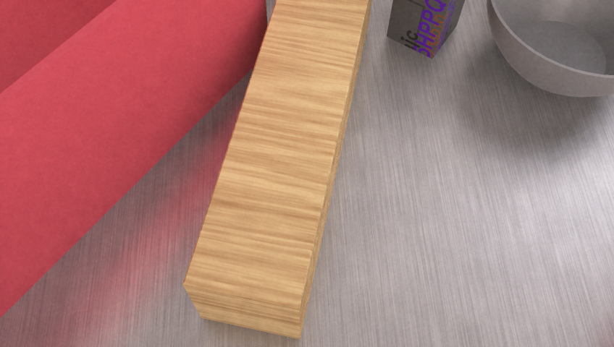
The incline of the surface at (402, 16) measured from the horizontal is 90 degrees.
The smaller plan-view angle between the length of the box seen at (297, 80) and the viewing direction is 11 degrees.
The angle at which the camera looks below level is 61 degrees.
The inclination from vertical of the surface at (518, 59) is 18 degrees.
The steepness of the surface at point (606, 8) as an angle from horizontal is 53 degrees.
